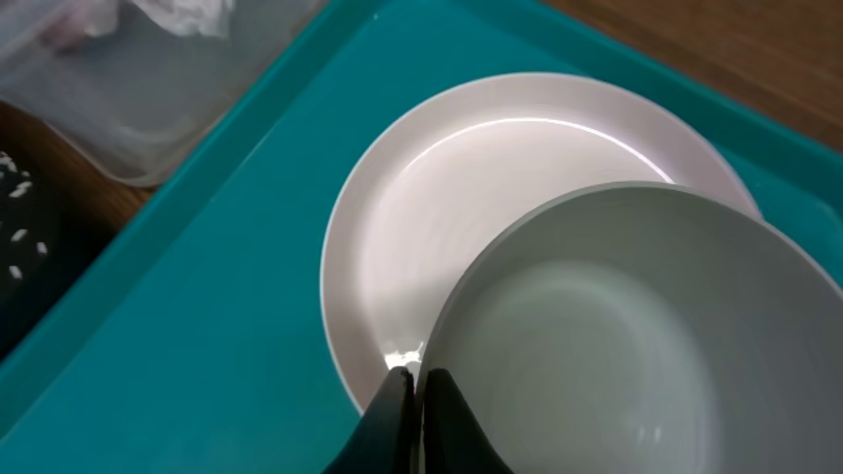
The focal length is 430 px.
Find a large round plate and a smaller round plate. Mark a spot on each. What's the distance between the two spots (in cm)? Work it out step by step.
Large round plate: at (422, 198), depth ≈ 20.5 cm
Smaller round plate: at (632, 331), depth ≈ 13.3 cm
Difference in the image plane ≈ 8.1 cm
Depth difference = 20.5 - 13.3 = 7.2 cm
Distance = √(difference in the image plane² + depth difference²) = √(8.1² + 7.2²) = 10.8 cm
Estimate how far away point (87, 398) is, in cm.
19.5
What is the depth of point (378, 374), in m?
0.181
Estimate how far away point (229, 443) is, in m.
0.187
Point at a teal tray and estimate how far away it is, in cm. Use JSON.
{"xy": [199, 303], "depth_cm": 20.5}
